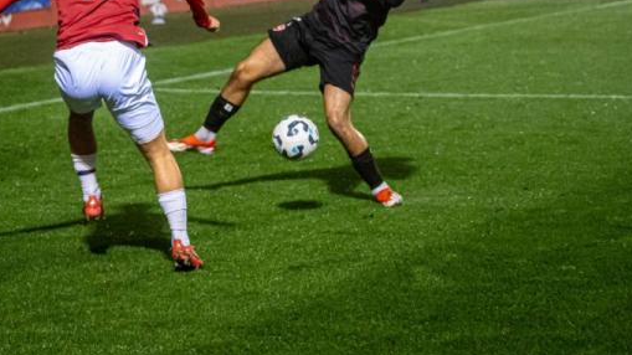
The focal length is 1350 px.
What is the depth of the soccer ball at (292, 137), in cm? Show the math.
Edges: (271, 137), (319, 137)
Actual size ~ 29.2 cm
Size in pixels = 319 - 271 = 48 px
Depth = focal length * actual size / size in pixels = 1350 * 29.2 / 48 = 821.2 cm
